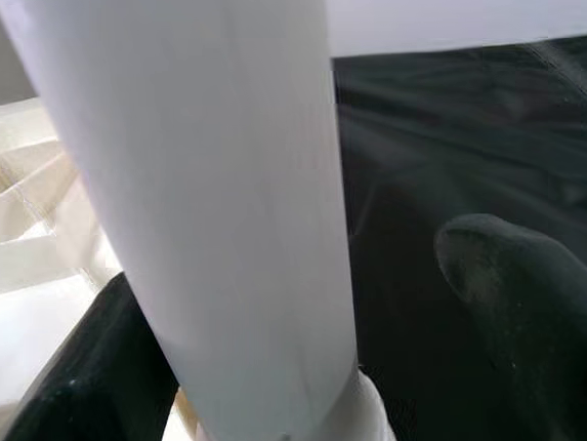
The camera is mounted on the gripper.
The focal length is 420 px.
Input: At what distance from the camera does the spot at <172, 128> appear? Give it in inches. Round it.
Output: ~2 inches
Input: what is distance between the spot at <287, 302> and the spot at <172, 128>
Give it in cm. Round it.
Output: ~3 centimeters
